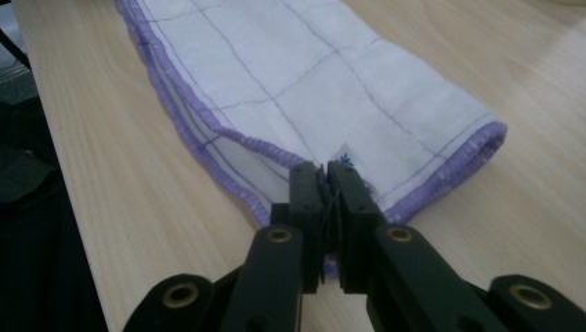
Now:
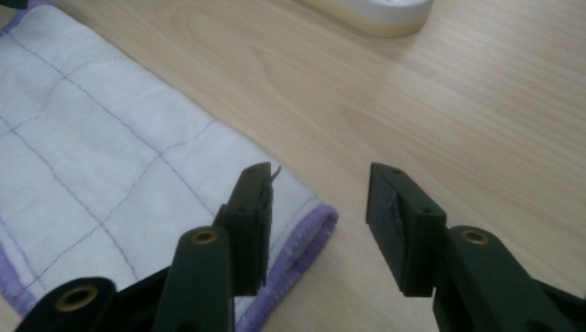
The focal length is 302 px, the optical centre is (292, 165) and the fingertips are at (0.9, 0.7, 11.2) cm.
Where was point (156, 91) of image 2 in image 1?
[332, 1]
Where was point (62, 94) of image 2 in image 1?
out of view
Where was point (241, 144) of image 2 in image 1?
[411, 59]
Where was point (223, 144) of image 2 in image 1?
[394, 56]
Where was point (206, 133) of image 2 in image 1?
[377, 44]
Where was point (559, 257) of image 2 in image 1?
out of view
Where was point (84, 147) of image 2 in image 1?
[264, 34]
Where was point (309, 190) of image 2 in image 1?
[484, 105]
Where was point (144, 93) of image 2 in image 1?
[321, 0]
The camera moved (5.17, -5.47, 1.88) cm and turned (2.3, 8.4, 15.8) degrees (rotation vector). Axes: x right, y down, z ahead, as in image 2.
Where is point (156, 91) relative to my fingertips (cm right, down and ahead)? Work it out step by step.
Same point in image 1: (332, 1)
Lens distortion: small
Corrected for the turn = (332, 1) rotated by (-2.3, -8.4, -15.8) degrees = (244, 17)
Disparity in x = 244 - 156 = 88 px
Pixels from centre = 244 - 292 = -48 px
Depth = (focal length * move right - pixels from centre * move ahead) / disparity = (302 * 5.17 - (-48) * 1.88) / 88 = (1561.34 - (-90.24)) / 88 = 1651.58 / 88 = 18.8 cm
Right of the camera = (x - centre x) * depth / focal length = (156 - 292) * 18.8 / 302 = -8.5 cm
Down from the camera = (y - centre y) * depth / focal length = (91 - 165) * 18.8 / 302 = -4.6 cm
From the fingertips = (right, down, depth) - fingertips = (-8.5, -4.6, 18.8) - (0.9, 0.7, 11.2) = (-9.4, -5.3, 7.6) cm
Would closing now pinch that exact spot? no
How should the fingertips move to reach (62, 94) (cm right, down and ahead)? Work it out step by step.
Same point in image 1: out of view, so can't triangulate
Depth: about 18.7 cm
Right of the camera: about -14.4 cm
Down from the camera: about -4.5 cm
From the fingertips = (right, down, depth) - fingertips = (-14.4, -4.5, 18.7) - (0.9, 0.7, 11.2) = (-15.3, -5.2, 7.5) cm
Would closing now pinch that exact spot? no
